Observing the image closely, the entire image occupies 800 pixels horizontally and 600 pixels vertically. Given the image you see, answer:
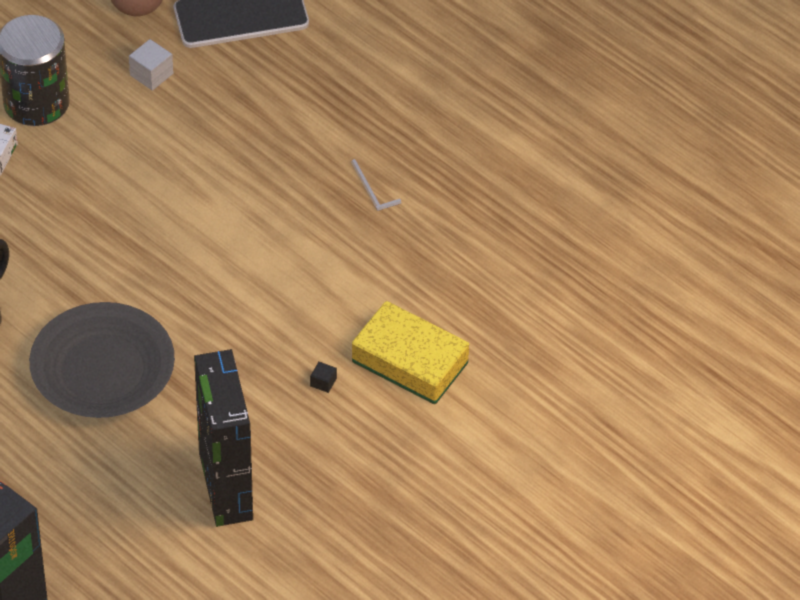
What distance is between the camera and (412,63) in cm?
393.4

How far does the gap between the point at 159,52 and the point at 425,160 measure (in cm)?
32.5

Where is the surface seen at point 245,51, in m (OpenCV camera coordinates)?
(-0.175, -0.281, 3.941)

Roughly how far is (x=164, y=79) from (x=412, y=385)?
20.29 inches

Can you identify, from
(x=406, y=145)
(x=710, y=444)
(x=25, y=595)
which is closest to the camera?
(x=25, y=595)

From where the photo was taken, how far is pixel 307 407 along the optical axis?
3.634m

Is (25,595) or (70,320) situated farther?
(70,320)

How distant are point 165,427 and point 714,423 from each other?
0.572m

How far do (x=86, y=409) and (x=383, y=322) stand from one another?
1.065 feet

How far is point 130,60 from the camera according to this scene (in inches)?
153.26

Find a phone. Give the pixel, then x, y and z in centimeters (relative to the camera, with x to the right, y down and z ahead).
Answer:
[236,19], at (-18.6, -31.9, 396.0)

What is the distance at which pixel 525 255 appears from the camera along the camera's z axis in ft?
12.351

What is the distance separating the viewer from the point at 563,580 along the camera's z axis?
138.03 inches

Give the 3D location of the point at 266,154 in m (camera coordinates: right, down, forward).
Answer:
(-0.148, -0.161, 3.847)

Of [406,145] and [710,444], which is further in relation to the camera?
[406,145]

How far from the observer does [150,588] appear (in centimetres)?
349.2

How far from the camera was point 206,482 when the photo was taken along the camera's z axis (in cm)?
356.3

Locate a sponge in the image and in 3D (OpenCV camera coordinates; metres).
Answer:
(410,352), at (0.011, 0.055, 3.637)

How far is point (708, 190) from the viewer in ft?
12.551
